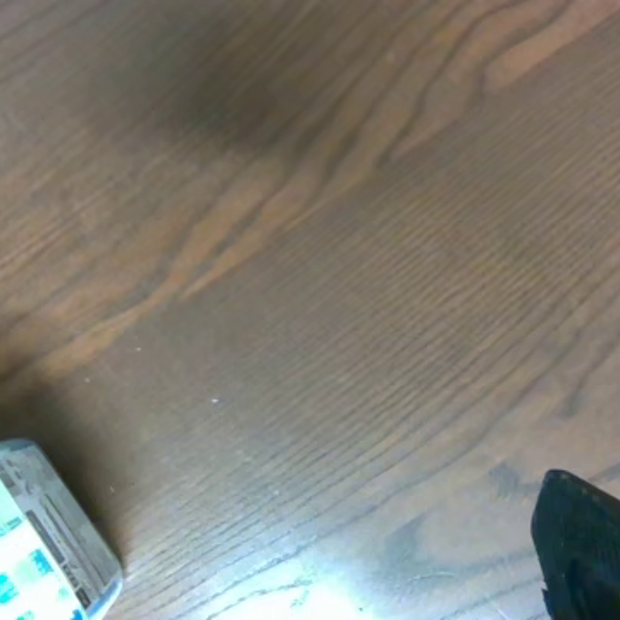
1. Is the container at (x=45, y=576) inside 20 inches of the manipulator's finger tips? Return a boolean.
true
